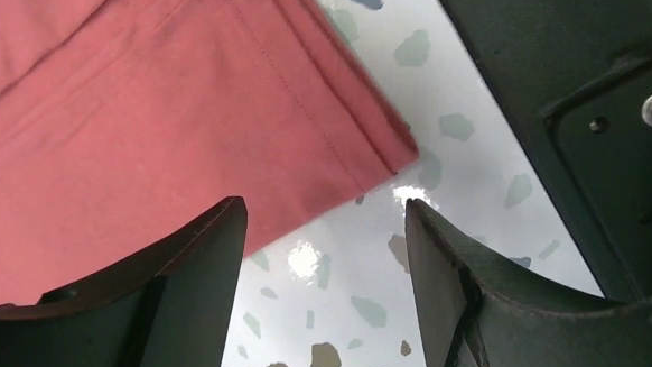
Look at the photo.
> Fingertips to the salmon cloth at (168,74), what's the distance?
roughly 94 millimeters
